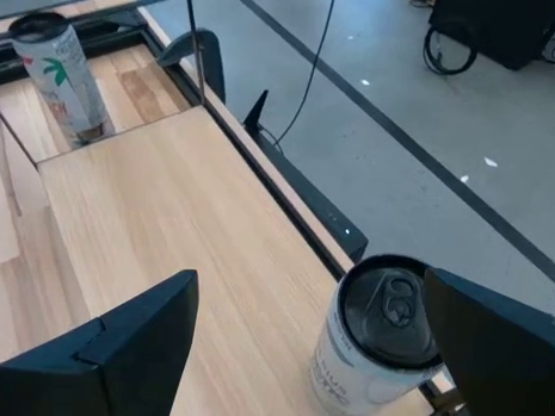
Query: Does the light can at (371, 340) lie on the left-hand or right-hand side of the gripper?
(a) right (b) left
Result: a
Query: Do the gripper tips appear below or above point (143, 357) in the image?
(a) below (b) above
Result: b
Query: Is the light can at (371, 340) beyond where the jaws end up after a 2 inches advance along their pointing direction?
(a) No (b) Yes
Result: a
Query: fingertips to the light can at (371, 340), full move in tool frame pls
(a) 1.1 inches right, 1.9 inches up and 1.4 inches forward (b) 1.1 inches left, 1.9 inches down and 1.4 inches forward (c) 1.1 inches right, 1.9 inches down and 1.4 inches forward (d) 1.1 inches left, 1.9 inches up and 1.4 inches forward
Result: c
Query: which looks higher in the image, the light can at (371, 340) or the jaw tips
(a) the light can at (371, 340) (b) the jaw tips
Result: b
